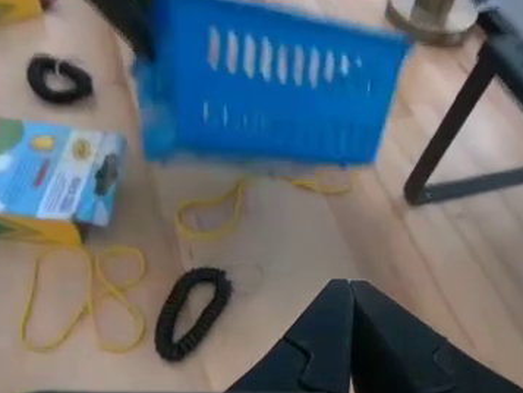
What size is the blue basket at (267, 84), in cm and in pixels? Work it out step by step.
Real span ≈ 12.3 cm
Opposite edges: (135, 65), (384, 120)
Span in pixels = √((384 − 135)² + (120 − 65)²) = 255 px
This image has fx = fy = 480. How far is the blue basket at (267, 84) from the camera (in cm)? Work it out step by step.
Distance = focal length × real span / span in pixels = 480 × 12.3 / 255 = 23.2 cm
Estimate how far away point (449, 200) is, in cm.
36.9
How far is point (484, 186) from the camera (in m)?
0.39
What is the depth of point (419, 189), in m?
0.34
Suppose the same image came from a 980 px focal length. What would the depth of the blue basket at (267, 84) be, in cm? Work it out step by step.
Distance = focal length × real span / span in pixels = 980 × 12.3 / 255 = 47.3 cm
